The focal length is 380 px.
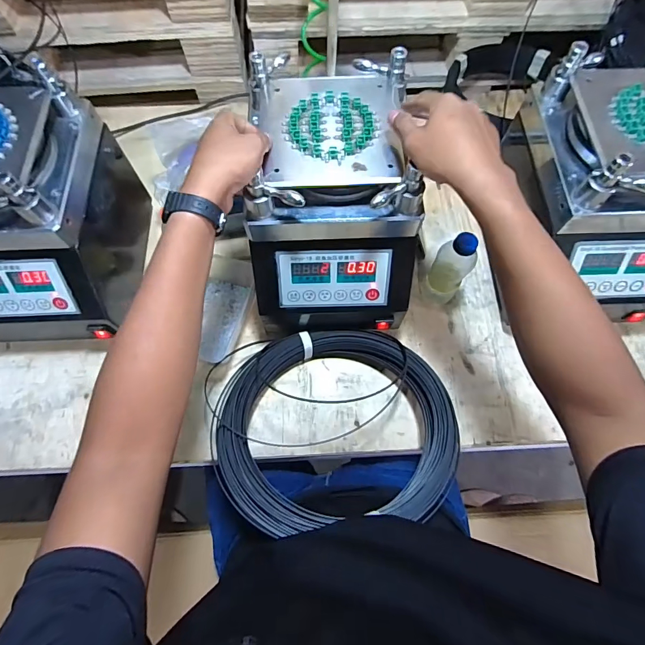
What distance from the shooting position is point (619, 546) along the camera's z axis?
0.257 m

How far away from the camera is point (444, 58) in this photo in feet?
3.097

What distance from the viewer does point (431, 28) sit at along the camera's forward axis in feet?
2.720

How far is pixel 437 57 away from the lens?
947 mm

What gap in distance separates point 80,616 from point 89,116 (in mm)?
586

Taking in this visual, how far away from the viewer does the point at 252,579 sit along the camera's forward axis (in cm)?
34.3

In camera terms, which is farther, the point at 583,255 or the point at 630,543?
the point at 583,255

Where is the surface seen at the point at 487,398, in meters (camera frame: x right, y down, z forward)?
(0.267, 0.123, 0.617)

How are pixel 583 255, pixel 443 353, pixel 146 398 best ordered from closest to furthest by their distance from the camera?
pixel 146 398
pixel 583 255
pixel 443 353

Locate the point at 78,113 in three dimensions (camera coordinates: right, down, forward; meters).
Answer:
(-0.334, -0.287, 0.526)

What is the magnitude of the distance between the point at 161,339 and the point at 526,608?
32.8 centimetres

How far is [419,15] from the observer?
842mm

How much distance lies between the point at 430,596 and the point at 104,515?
9.51 inches

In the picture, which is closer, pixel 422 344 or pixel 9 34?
pixel 422 344

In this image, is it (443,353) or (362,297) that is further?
(443,353)

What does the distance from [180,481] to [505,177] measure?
4.370 ft

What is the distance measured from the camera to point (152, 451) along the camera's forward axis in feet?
1.055

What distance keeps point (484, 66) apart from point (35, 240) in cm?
96.8

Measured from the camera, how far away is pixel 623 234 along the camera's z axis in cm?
49.4

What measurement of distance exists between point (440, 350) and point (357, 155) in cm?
35.2

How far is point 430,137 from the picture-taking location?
0.373m

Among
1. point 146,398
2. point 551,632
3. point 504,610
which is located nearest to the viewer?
point 551,632

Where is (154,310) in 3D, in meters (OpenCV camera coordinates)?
(-0.147, -0.011, 0.335)
